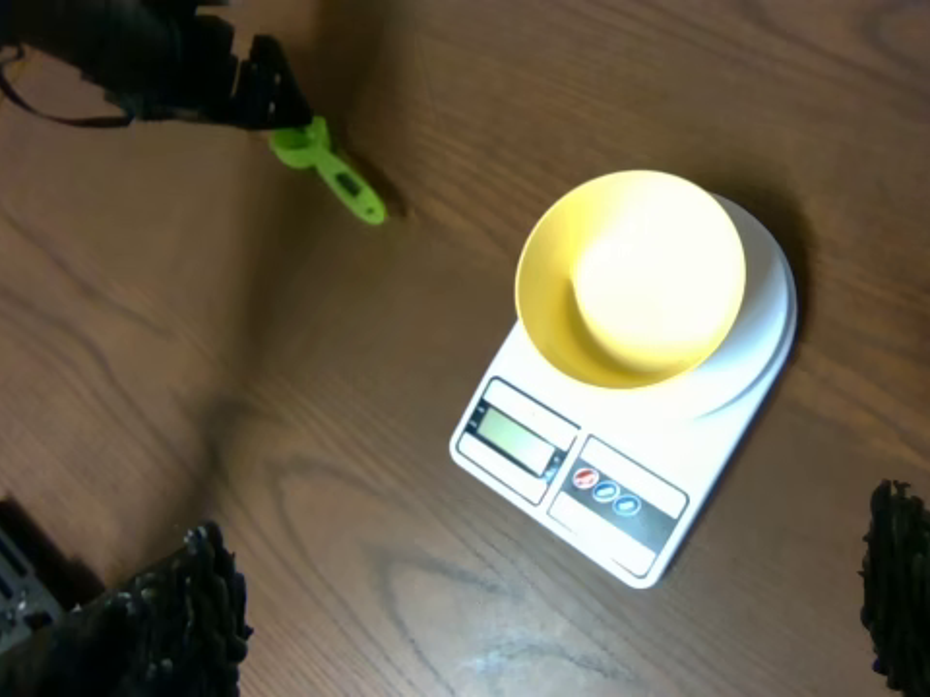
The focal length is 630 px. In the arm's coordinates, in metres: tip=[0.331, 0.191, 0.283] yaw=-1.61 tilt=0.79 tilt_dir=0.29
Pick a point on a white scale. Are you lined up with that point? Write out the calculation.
White scale: at (605, 457)
Spot straight below the gripper: (694, 553)
Error right in the picture ≈ -0.044 m
Error up in the picture ≈ 0.053 m
Picture right, in the arm's axes = (cos(yaw), sin(yaw)) = (cos(-1.61), sin(-1.61)) = (-0.039, -0.999)
Picture up, in the arm's axes = (-sin(yaw), cos(yaw)) = (0.999, -0.039)
Move = error right * picture right + error up * picture up = -0.044 * (-0.039, -0.999) + 0.053 * (0.999, -0.039) = (0.055, 0.042) m
Goal = tip + move = (0.331, 0.191) + (0.055, 0.042) = (0.386, 0.233) m
Distance to move = sqrt(0.055^2 + 0.042^2) = 0.069 m
Lined up (within 0.02 m)? 0.069 >= 0.02, so no
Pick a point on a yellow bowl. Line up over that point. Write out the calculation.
Yellow bowl: at (630, 268)
Spot straight below the gripper: (694, 553)
Error right in the picture ≈ -0.021 m
Error up in the picture ≈ 0.158 m
Picture right, in the arm's axes = (cos(yaw), sin(yaw)) = (cos(-1.61), sin(-1.61)) = (-0.039, -0.999)
Picture up, in the arm's axes = (-sin(yaw), cos(yaw)) = (0.999, -0.039)
Move = error right * picture right + error up * picture up = -0.021 * (-0.039, -0.999) + 0.158 * (0.999, -0.039) = (0.159, 0.015) m
Goal = tip + move = (0.331, 0.191) + (0.159, 0.015) = (0.490, 0.206) m
Distance to move = sqrt(0.159^2 + 0.015^2) = 0.160 m
Lined up already (within 0.02 m)? 0.160 >= 0.02, so no
